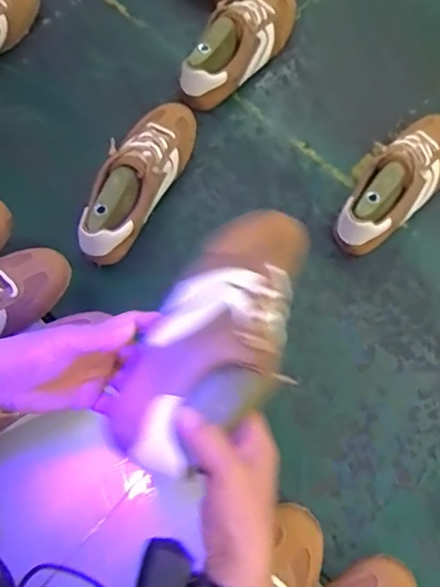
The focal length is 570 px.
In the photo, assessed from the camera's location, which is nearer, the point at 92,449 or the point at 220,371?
the point at 220,371

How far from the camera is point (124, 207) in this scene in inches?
28.04

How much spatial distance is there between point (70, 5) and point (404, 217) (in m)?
0.647

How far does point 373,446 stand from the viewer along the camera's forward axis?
0.668 m

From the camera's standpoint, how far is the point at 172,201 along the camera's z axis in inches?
31.41

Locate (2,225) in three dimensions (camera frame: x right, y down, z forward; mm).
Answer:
(-256, -80, 687)

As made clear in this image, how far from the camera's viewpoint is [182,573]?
0.382m

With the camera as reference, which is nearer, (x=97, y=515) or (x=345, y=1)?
(x=97, y=515)

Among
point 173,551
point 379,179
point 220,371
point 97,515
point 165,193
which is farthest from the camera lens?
point 165,193

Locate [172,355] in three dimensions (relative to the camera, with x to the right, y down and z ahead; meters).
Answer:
(-0.037, 0.049, 0.448)

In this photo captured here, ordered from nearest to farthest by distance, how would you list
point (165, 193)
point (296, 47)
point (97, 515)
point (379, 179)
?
point (97, 515) < point (379, 179) < point (165, 193) < point (296, 47)

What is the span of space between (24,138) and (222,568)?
68.7cm

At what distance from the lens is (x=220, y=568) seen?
0.383 meters

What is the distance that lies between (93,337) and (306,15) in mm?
728

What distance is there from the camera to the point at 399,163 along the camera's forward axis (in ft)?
2.389

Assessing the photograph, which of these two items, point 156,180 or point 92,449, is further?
point 156,180

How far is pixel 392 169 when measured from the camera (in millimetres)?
720

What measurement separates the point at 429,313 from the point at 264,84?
17.00 inches

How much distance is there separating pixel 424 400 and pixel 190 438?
40.0 cm

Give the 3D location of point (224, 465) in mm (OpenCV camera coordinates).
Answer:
(4, 121, 395)

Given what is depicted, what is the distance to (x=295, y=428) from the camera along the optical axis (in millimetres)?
670

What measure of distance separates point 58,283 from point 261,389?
0.308 meters

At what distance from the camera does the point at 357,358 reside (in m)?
0.714
